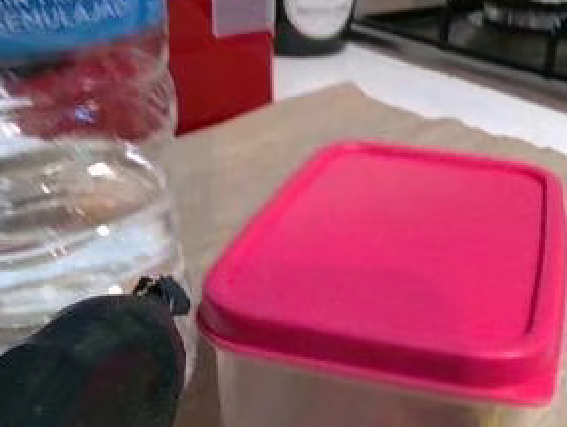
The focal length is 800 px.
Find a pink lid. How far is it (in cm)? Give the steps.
Pixel: (407, 267)
Edges: (237, 240), (564, 290)
Span in pixels = sqrt((564 - 237)**2 + (290 - 240)**2) = 331 px
Real span ~ 6.1 cm
Distance = focal length * real span / span in pixels = 800 * 6.1 / 331 = 14.7 cm
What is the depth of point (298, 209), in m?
0.167
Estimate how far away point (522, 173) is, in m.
0.195
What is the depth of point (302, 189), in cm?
17.8
